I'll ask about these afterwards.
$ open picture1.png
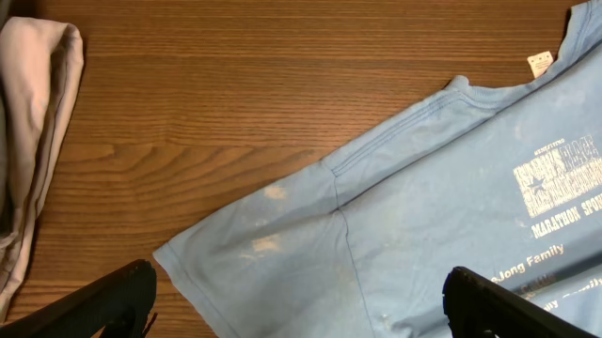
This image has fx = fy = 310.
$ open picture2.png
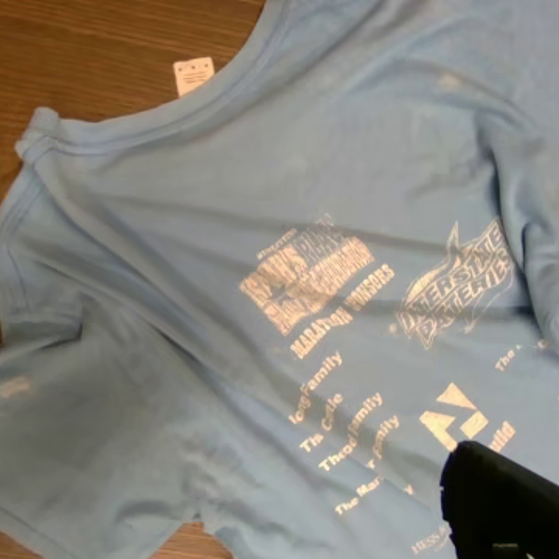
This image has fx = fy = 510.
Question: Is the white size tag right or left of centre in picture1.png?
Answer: right

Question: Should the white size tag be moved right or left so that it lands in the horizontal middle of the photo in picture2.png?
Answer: right

